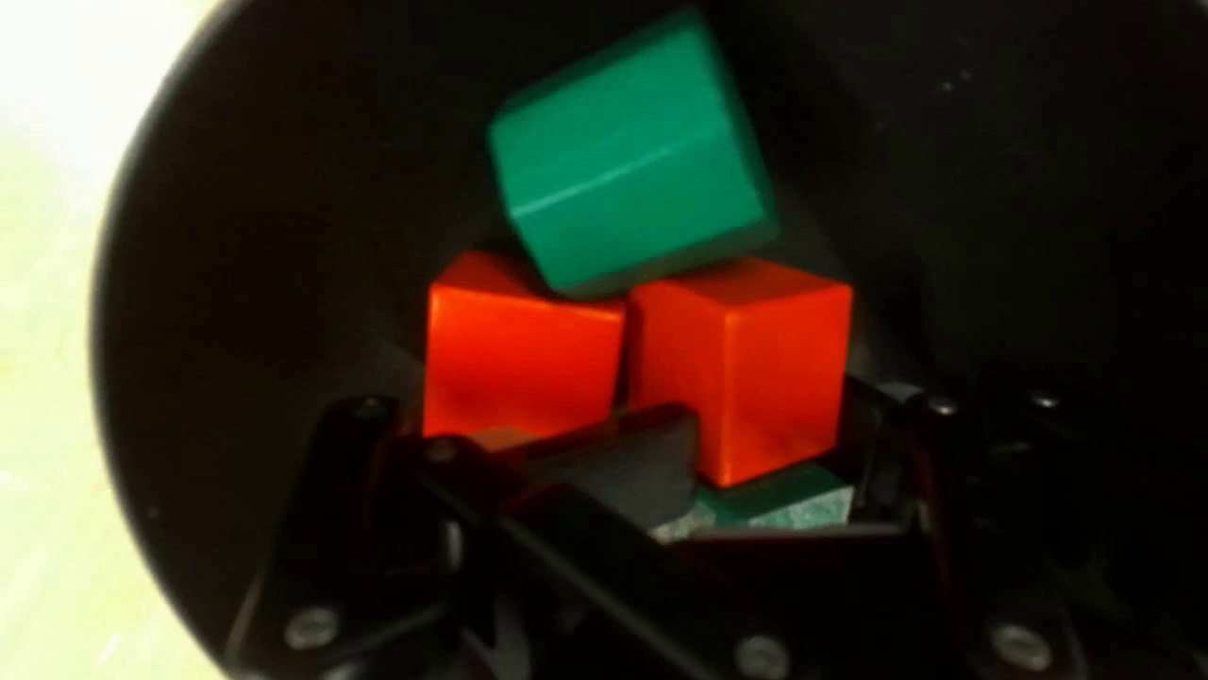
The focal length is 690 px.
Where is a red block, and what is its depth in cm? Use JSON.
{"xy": [740, 324], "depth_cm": 11.4}
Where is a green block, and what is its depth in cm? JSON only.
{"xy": [635, 187], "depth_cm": 10.9}
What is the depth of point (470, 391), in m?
0.126
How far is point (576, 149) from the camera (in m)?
0.110
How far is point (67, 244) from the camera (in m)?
0.166
